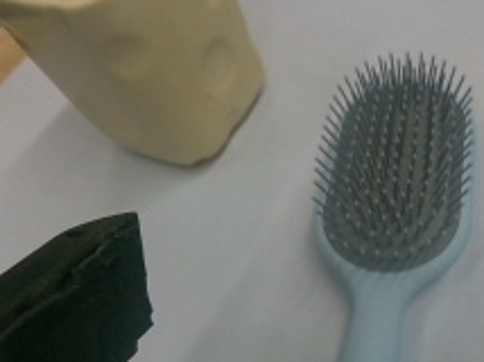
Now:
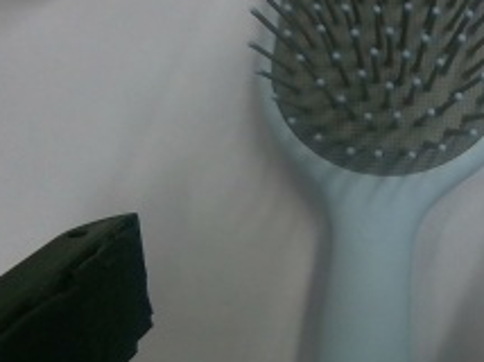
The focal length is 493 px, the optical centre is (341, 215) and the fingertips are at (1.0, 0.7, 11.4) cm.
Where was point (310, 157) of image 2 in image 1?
[342, 262]
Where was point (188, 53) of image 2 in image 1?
[273, 207]
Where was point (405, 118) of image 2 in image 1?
[397, 238]
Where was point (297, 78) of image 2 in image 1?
[335, 217]
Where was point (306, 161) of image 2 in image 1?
[339, 265]
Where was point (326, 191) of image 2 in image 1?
[350, 283]
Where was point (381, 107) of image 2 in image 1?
[384, 233]
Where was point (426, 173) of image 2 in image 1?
[411, 271]
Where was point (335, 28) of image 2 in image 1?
[358, 189]
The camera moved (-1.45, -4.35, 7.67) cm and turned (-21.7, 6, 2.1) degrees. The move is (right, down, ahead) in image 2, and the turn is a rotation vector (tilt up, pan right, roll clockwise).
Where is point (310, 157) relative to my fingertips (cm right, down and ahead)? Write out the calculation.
Same point in image 1: (342, 262)
Lens distortion: small
Corrected for the turn = (342, 262) rotated by (21.7, -6, -2.1) degrees = (287, 72)
Shift in y = 72 − 157 = -85 px
Pixels from centre = 72 − 215 = -143 px
Depth = (focal length × move down − pixels from centre × move ahead) ÷ shift = (493 × (-4.35) − (-143) × 7.67) ÷ (-85) = (-2144.55 − (-1096.81)) ÷ (-85) = -1047.74 ÷ (-85) = 12.3 cm
Right of the camera = (x − centre x) × depth ÷ focal length = (310 − 341) × 12.3 ÷ 493 = -0.8 cm
Down from the camera = (y − centre y) × depth ÷ focal length = (157 − 215) × 12.3 ÷ 493 = -1.4 cm
Offset = (right, down, depth) − fingertips = (-0.8, -1.4, 12.3) − (1.0, 0.7, 11.4) = (-1.8, -2.1, 0.9) cm
Between the fingers? no
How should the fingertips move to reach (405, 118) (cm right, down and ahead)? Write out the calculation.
Same point in image 1: (397, 238)
Lens distortion: small
Corrected for the turn = (397, 238) rotated by (21.7, -6, -2.1) degrees = (343, 44)
Shift in y = 44 − 118 = -74 px
Pixels from centre = 44 − 215 = -171 px
Depth = (focal length × move down − pixels from centre × move ahead) ÷ shift = (493 × (-4.35) − (-171) × 7.67) ÷ (-74) = (-2144.55 − (-1311.57)) ÷ (-74) = -832.98 ÷ (-74) = 11.3 cm
Right of the camera = (x − centre x) × depth ÷ focal length = (405 − 341) × 11.3 ÷ 493 = 1.5 cm
Down from the camera = (y − centre y) × depth ÷ focal length = (118 − 215) × 11.3 ÷ 493 = -2.2 cm
Offset = (right, down, depth) − fingertips = (1.5, -2.2, 11.3) − (1.0, 0.7, 11.4) = (0.5, -2.9, -0.1) cm
Between the fingers? no
